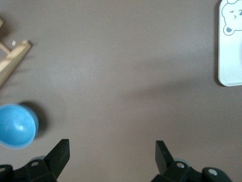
Question: In this picture, how far from the camera is the blue bowl at (15, 127)?
Answer: Roughly 47.1 cm.

Question: Along the viewing direction, how far away is the spot at pixel (143, 40)?
Answer: The spot at pixel (143, 40) sits about 44.6 cm away.

Question: Depth estimate for the spot at pixel (52, 78), please.
Answer: 46.3 cm, roughly.

Question: Work out how far the spot at pixel (133, 47) is from the camera's viewpoint.
Answer: Roughly 44.9 cm.

Question: Give me the range from the camera to the spot at pixel (146, 112).
Answer: 48.2 cm or so.

